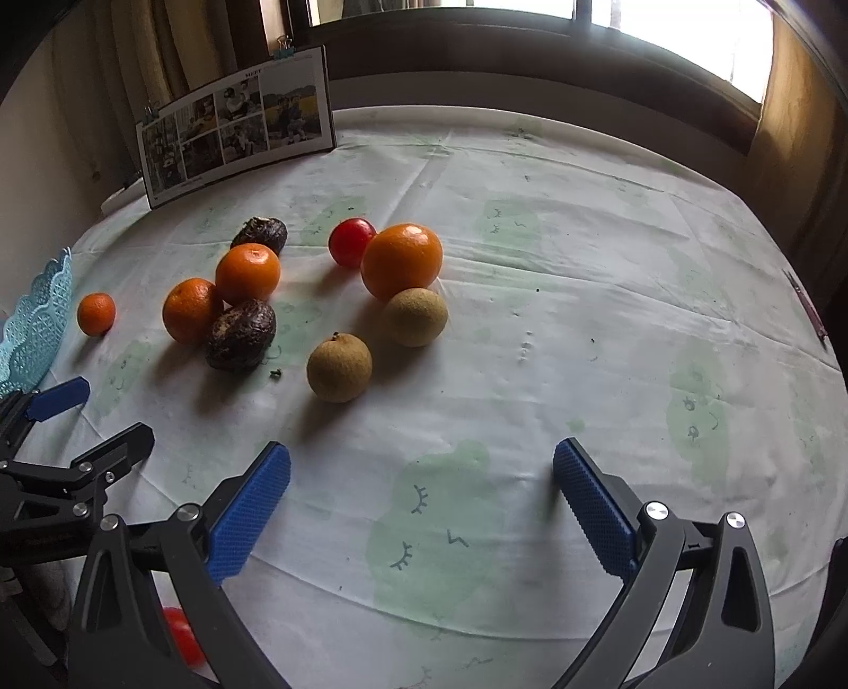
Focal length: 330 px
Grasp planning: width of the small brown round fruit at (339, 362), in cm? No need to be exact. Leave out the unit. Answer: 3
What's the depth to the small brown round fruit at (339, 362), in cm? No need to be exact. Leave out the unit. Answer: 12
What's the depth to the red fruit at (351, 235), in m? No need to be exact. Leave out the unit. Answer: 0.17
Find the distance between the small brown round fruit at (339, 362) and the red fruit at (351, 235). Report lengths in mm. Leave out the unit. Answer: 85
